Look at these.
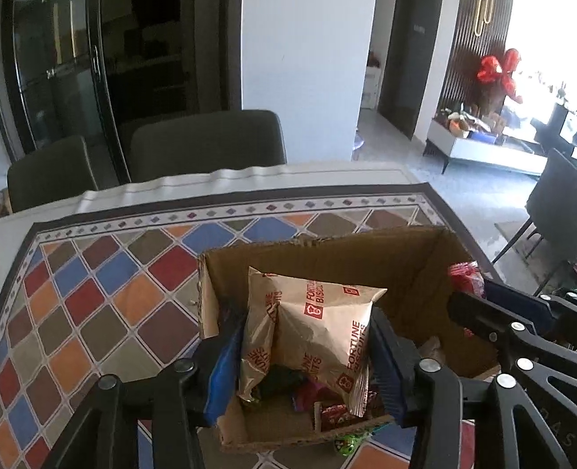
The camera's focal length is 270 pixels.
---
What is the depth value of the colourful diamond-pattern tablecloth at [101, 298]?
That's 13.2 inches.
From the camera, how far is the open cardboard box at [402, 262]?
Close to 10.3 inches.
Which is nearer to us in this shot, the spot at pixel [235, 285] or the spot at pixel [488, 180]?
The spot at pixel [235, 285] is nearer the lens.
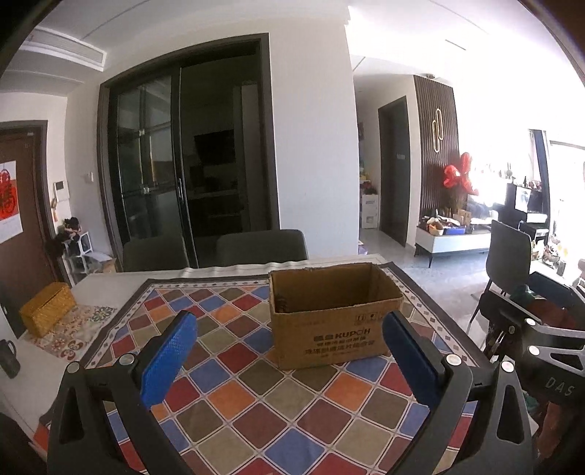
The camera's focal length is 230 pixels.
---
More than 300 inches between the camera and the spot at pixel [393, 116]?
no
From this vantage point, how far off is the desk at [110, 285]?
Its depth is about 28.6 inches.
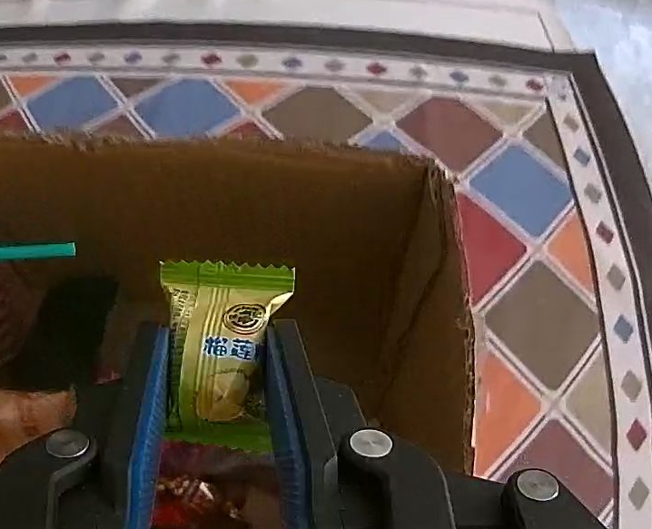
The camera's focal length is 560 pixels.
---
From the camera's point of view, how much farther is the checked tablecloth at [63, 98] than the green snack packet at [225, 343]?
12.1 inches, approximately.
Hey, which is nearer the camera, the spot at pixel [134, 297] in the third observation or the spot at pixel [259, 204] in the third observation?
The spot at pixel [259, 204] in the third observation is in front.
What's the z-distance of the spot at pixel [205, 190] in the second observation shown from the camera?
Approximately 69.3 inches.
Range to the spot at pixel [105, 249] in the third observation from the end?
16.1 inches or so.
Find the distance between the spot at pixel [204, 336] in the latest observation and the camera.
4.6 inches or so.
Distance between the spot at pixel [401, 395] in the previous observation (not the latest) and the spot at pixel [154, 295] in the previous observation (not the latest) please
Somewhere around 30.3 inches.
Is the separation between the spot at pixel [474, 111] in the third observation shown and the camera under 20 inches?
yes
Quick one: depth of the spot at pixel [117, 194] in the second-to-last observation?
59.7 inches.
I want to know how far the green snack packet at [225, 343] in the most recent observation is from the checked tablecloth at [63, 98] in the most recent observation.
About 15.7 inches.
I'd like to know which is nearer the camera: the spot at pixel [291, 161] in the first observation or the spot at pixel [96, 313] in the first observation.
It's the spot at pixel [96, 313] in the first observation.
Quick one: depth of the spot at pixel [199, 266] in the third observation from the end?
7.7 inches, roughly.
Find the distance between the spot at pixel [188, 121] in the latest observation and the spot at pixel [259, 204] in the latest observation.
Approximately 8.5 inches.
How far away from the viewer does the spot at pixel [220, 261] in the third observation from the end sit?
Roughly 8.3 inches from the viewpoint.
